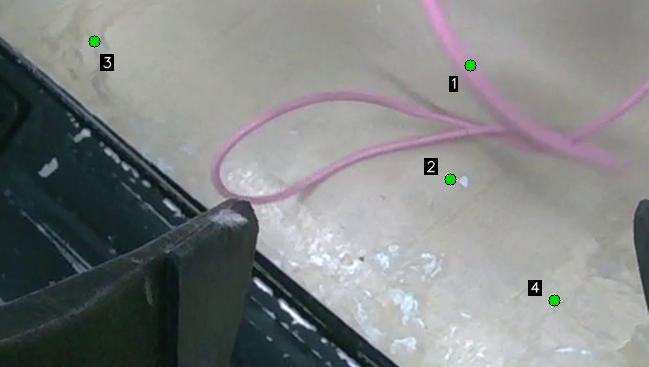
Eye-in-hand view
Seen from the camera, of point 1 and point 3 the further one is point 3.
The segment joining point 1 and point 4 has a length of 0.126 metres.
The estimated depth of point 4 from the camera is 0.309 metres.
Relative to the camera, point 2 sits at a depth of 0.332 metres.
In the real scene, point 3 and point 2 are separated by 0.236 metres, point to point.
